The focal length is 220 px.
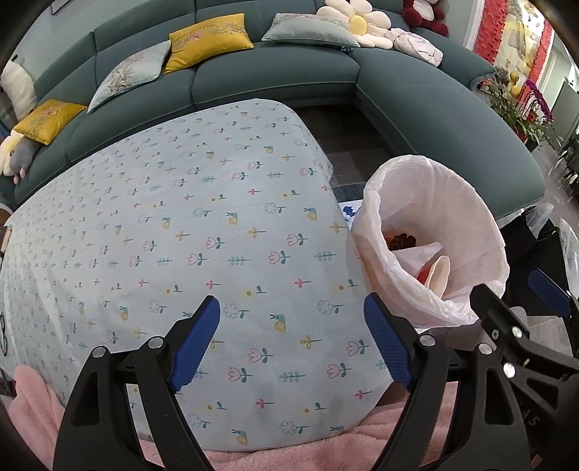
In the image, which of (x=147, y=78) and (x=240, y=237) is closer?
(x=240, y=237)

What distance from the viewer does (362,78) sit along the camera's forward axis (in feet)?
2.38

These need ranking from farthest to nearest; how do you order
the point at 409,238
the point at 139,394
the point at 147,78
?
the point at 147,78 → the point at 409,238 → the point at 139,394

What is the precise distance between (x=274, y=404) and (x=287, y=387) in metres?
0.02

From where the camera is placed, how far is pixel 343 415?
6.51 inches

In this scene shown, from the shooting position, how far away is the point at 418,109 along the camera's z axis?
1.739 ft

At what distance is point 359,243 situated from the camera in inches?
10.13

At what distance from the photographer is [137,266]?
24.2cm

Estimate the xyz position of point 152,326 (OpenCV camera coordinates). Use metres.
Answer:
(-0.159, 0.104, 0.207)

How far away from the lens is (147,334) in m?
0.20

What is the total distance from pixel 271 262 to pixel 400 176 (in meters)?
0.24

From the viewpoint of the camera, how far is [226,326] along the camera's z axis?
0.21 meters

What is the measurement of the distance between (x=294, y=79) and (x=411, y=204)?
691 mm

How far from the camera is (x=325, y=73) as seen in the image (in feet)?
2.38

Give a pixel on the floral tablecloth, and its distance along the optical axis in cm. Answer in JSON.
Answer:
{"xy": [180, 236], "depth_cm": 26.4}

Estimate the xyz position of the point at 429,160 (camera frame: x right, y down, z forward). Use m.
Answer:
(0.224, -0.121, 0.295)

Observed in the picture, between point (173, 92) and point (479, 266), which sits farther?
point (173, 92)

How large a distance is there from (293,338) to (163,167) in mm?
339
